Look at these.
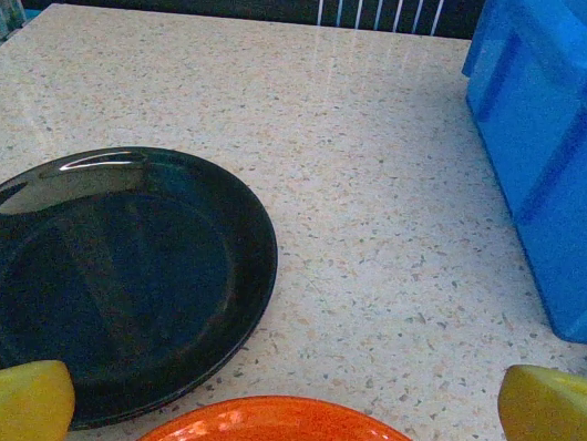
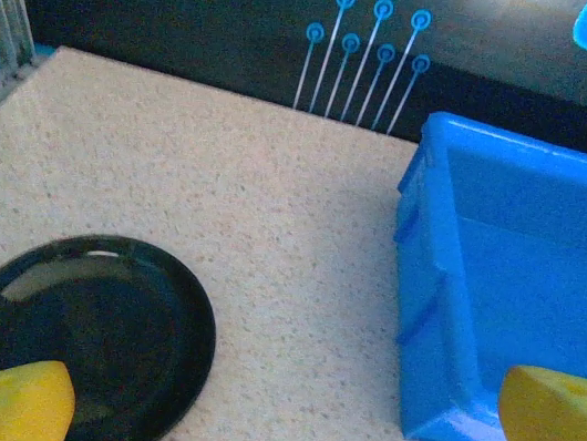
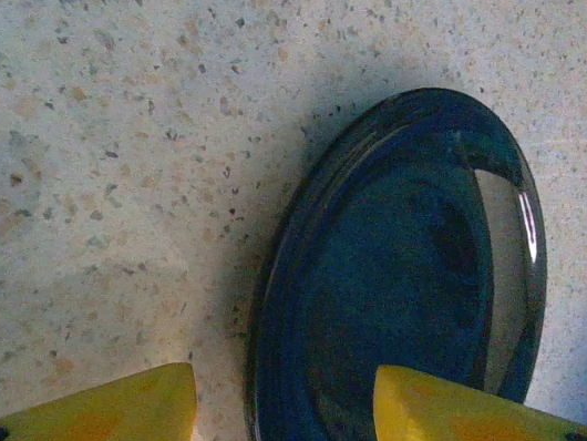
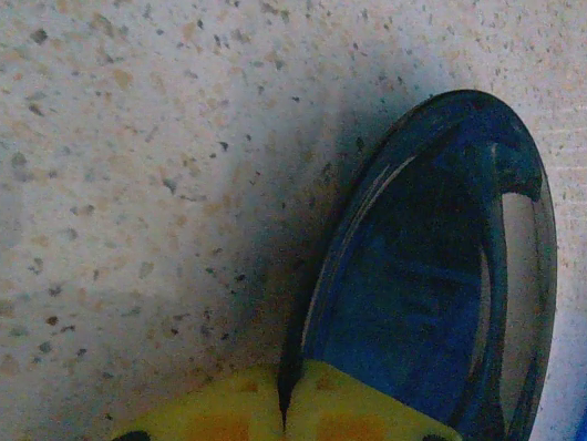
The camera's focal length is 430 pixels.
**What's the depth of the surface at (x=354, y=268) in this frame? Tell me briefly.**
Somewhere near 11.0cm.

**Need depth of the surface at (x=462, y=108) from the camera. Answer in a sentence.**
The surface at (x=462, y=108) sits about 12.1cm away.

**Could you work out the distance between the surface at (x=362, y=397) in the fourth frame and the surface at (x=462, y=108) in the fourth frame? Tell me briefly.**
Best guess: 8.5cm.

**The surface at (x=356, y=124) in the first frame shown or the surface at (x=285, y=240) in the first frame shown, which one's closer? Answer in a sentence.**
It looks like the surface at (x=285, y=240) in the first frame shown is nearer.

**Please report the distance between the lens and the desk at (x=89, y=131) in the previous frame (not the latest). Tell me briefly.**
Roughly 9.0cm from the viewpoint.

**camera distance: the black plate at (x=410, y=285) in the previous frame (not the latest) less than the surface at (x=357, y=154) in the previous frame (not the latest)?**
No.

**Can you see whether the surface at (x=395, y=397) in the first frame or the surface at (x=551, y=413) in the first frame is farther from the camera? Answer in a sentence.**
The surface at (x=395, y=397) in the first frame is the more distant one.

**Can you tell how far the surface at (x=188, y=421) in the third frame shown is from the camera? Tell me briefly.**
8.6cm from the camera.

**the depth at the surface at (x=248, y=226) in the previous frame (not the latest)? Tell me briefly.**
Around 11.6cm.

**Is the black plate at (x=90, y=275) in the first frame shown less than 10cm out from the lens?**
No.

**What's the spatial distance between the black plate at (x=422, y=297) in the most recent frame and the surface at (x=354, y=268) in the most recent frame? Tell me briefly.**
Looks like 3.4cm.

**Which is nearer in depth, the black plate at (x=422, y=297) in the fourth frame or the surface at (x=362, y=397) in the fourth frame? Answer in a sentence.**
That would be the surface at (x=362, y=397) in the fourth frame.

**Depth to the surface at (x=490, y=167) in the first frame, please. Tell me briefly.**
Roughly 27.9cm from the viewpoint.

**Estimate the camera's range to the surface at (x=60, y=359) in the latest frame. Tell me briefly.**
7.5cm from the camera.

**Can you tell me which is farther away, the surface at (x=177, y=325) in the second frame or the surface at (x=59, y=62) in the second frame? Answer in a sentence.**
The surface at (x=59, y=62) in the second frame is deeper.

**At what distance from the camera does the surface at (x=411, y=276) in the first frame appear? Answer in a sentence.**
I'd say 21.4cm.

